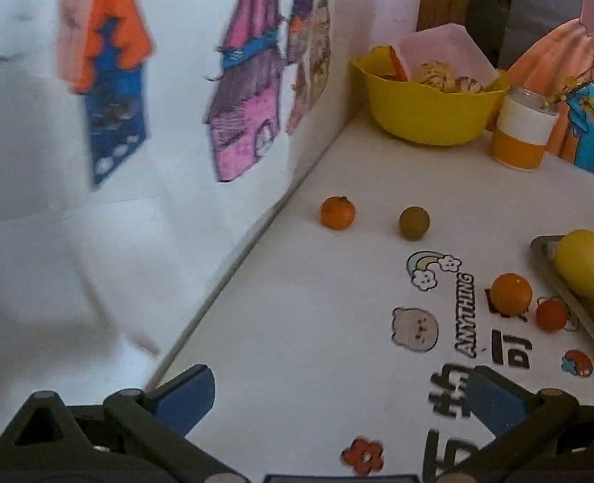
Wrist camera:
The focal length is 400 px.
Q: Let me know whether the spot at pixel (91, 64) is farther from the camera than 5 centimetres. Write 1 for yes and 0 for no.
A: 1
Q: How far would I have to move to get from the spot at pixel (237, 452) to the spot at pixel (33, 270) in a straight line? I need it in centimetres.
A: 12.6 centimetres
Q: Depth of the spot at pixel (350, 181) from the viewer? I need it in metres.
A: 0.403 metres
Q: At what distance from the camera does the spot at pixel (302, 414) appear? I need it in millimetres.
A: 193 millimetres
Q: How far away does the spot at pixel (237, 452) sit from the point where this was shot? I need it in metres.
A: 0.173 metres
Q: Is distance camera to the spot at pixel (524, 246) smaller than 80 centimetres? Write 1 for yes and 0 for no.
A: 1
